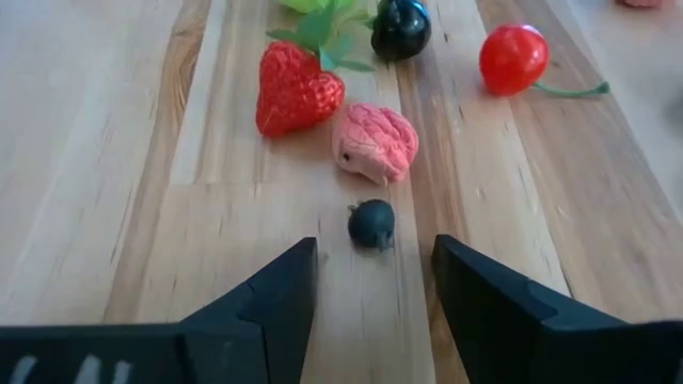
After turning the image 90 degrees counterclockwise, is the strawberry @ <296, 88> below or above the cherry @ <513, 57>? Below.
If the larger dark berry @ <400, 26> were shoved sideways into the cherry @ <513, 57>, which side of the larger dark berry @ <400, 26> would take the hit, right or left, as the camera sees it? Right.
